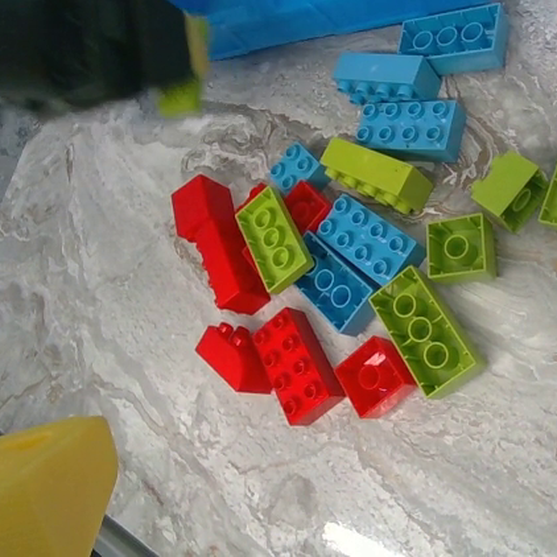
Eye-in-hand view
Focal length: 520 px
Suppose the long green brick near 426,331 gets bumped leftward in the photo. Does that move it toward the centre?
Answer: yes
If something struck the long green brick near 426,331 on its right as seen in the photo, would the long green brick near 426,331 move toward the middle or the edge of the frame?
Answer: the middle
